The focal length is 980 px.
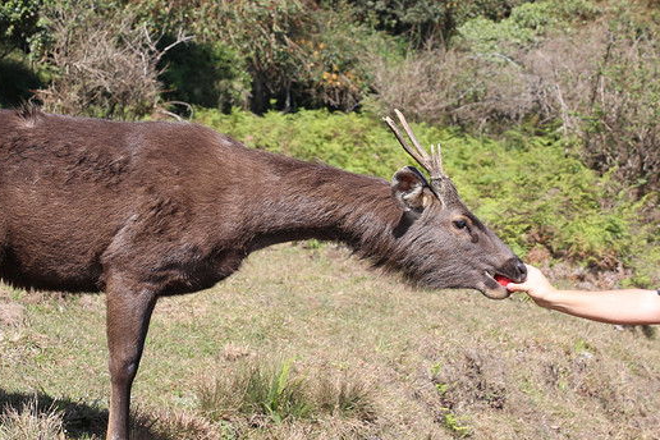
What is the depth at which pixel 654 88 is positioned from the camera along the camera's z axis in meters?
15.7

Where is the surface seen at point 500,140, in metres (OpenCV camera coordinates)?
(3.50, -1.66, 20.60)

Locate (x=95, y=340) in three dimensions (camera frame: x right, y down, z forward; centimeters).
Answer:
(-190, 98, 783)

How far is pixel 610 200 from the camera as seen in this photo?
1543 centimetres

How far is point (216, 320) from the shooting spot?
9169 millimetres

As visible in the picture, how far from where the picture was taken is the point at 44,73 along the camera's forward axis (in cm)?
1872

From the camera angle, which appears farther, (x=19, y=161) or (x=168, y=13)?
(x=168, y=13)

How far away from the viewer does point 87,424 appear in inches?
240

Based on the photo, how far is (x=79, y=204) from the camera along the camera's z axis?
17.2ft

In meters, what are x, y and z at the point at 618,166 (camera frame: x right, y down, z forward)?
(4.62, -0.86, 16.23)

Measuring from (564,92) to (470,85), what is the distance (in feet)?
12.2

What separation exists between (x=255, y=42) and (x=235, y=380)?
16647 millimetres

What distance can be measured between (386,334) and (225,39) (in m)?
14.2

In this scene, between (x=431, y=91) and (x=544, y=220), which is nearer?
(x=544, y=220)

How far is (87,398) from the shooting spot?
21.7ft

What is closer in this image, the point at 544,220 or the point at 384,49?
the point at 544,220

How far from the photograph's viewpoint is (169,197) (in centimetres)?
532

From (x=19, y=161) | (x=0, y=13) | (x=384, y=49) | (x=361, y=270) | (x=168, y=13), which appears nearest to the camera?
(x=19, y=161)

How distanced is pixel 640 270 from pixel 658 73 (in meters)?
4.23

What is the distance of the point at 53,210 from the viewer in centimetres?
521

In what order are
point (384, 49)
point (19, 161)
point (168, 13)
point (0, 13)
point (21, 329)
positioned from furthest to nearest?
1. point (384, 49)
2. point (168, 13)
3. point (0, 13)
4. point (21, 329)
5. point (19, 161)

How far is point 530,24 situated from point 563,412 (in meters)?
19.3

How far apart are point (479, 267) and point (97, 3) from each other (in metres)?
13.9
